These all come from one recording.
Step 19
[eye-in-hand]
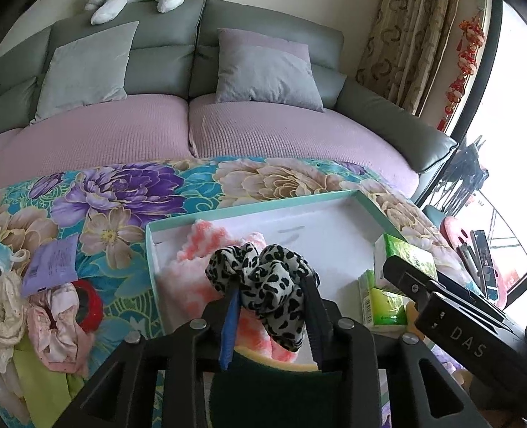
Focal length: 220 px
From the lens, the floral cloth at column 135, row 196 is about 0.25 m away.
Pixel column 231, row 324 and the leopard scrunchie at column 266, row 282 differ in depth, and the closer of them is pixel column 231, row 324.
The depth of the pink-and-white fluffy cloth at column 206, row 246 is 0.20 m.
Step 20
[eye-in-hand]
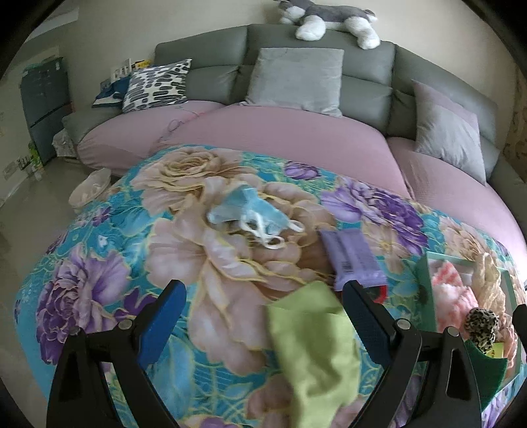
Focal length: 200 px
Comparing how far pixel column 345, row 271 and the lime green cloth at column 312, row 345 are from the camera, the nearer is the lime green cloth at column 312, row 345.
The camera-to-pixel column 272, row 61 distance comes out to 0.67 m.
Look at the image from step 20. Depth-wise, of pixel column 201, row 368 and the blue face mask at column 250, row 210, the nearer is pixel column 201, row 368.
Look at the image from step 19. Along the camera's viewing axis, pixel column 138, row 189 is 0.26 m out.
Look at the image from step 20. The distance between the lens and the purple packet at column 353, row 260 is 0.21 m.
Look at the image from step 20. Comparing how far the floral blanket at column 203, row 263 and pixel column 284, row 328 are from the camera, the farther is the floral blanket at column 203, row 263.
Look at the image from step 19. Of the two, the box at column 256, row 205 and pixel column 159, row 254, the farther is the box at column 256, row 205.
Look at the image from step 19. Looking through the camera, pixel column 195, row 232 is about 0.20 m away.
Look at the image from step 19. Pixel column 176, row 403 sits 0.04 m from the camera.
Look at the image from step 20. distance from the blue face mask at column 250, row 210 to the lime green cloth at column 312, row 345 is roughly 0.15 m
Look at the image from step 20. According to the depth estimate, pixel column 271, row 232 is 0.25 m from the camera.
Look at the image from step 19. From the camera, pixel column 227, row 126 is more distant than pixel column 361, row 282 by 0.28 m.
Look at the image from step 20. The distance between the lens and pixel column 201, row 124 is 0.57 m.
